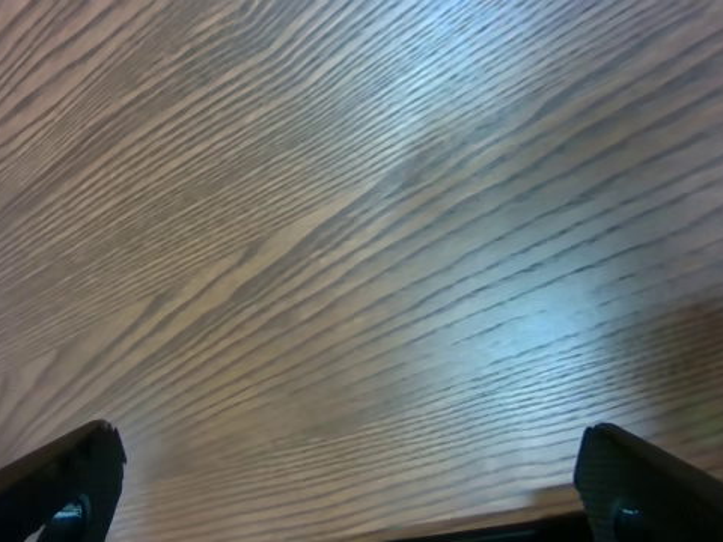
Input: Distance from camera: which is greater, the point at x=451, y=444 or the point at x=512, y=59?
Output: In this photo, of the point at x=451, y=444 and the point at x=512, y=59, the more distant one is the point at x=451, y=444.
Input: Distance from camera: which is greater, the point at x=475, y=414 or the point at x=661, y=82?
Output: In this photo, of the point at x=475, y=414 and the point at x=661, y=82, the more distant one is the point at x=475, y=414.
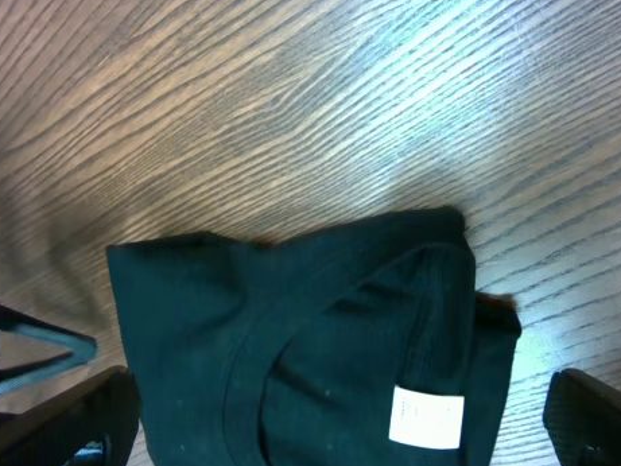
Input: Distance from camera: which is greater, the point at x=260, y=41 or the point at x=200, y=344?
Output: In this photo, of the point at x=260, y=41 and the point at x=200, y=344, the more distant one is the point at x=200, y=344.
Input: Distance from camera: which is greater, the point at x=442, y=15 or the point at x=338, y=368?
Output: In this photo, of the point at x=442, y=15 and the point at x=338, y=368, the more distant one is the point at x=338, y=368.
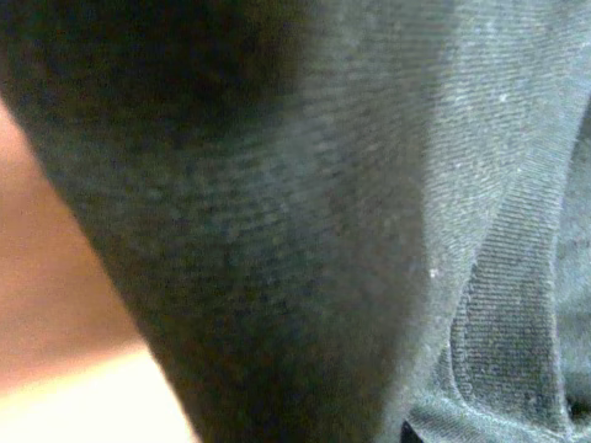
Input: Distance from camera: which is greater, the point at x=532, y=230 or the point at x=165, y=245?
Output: In this photo, of the point at x=532, y=230 and the point at x=165, y=245, the more distant one is the point at x=532, y=230.
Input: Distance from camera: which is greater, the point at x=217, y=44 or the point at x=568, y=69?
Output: In this photo, of the point at x=217, y=44 and the point at x=568, y=69, the more distant one is the point at x=568, y=69.
